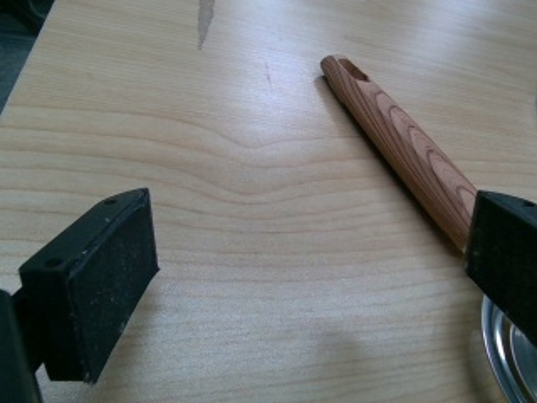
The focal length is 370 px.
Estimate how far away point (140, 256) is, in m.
0.083
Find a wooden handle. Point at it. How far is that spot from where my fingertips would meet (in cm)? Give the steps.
Where the fingertips would meet: pixel (304, 225), depth ≈ 11.4 cm
Wooden handle: pixel (442, 188), depth ≈ 14.2 cm
Forward = object depth - fingertip depth = 14.2 - 11.4 = 2.8 cm
Right of the fingertips ≈ 5.6 cm
Down from the fingertips ≈ -1.2 cm
Total distance = √(forward² + right² + down²) = √(2.8² + 5.6² + (-1.2)²) = 6.4 cm
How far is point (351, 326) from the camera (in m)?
0.117
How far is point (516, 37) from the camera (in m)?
0.309
